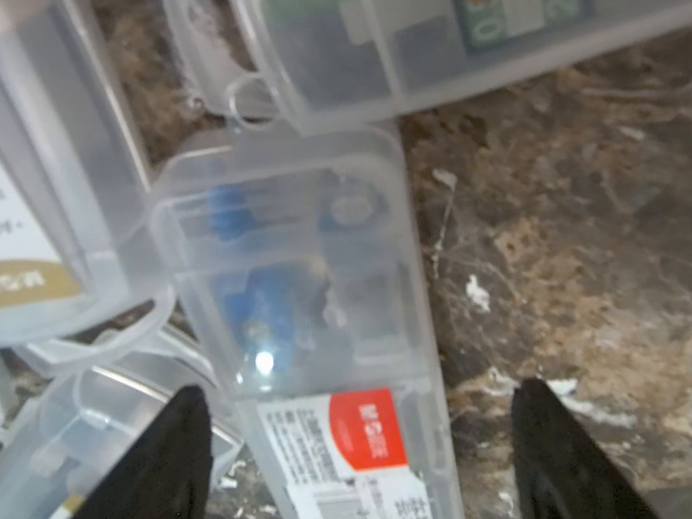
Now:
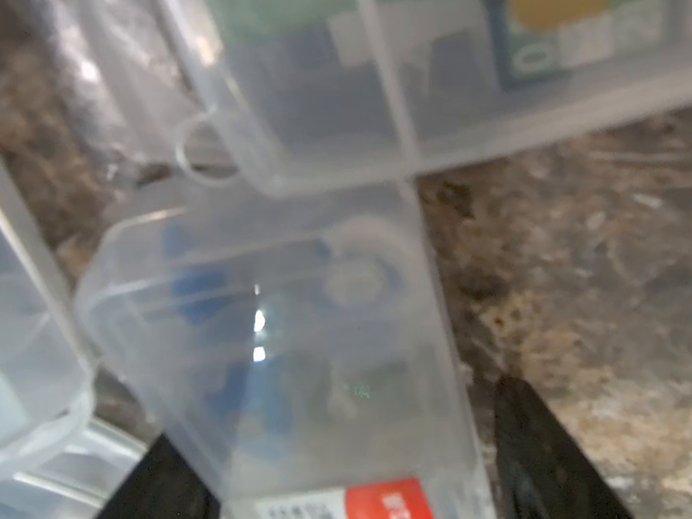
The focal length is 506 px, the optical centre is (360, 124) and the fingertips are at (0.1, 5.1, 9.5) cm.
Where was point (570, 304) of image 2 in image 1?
[572, 231]
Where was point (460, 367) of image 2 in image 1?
[476, 292]
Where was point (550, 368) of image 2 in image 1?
[556, 295]
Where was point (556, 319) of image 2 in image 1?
[560, 245]
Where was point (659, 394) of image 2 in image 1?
[654, 325]
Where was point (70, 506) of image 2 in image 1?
[145, 399]
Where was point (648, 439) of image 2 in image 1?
[648, 373]
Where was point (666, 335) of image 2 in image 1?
[657, 263]
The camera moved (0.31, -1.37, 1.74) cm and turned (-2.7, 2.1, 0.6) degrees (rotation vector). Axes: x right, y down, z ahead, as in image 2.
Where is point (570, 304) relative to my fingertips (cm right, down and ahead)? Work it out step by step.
Same point in image 1: (572, 231)
Lens distortion: small
Corrected for the turn = (572, 231) rotated by (2.7, -2.1, -0.6) degrees = (550, 203)
Disparity in y = 203 - 304 = -101 px
Pixels from centre = 203 - 124 = 79 px
Depth = (focal length * move down - pixels from centre * move ahead) / disparity = (506 * (-1.37) - 79 * 1.74) / (-101) = (-693.22 - 137.46) / (-101) = -830.68 / (-101) = 8.2 cm
Right of the camera ~ 3.4 cm
Down from the camera ~ 2.7 cm
From the fingertips = (right, down, depth) - fingertips = (3.4, 2.7, 8.2) - (0.1, 5.1, 9.5) = (3.3, -2.4, -1.3) cm
Between the fingers? no
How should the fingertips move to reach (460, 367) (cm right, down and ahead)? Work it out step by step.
Same point in image 1: (476, 292)
Lens distortion: small
Corrected for the turn = (476, 292) rotated by (2.7, -2.1, -0.6) degrees = (457, 264)
Disparity in y = 264 - 367 = -103 px
Pixels from centre = 264 - 124 = 140 px
Depth = (focal length * move down - pixels from centre * move ahead) / disparity = (506 * (-1.37) - 140 * 1.74) / (-103) = (-693.22 - 243.6) / (-103) = -936.82 / (-103) = 9.1 cm
Right of the camera ~ 1.8 cm
Down from the camera ~ 4.1 cm
From the fingertips = (right, down, depth) - fingertips = (1.8, 4.1, 9.1) - (0.1, 5.1, 9.5) = (1.7, -1.0, -0.4) cm
Between the fingers? maybe
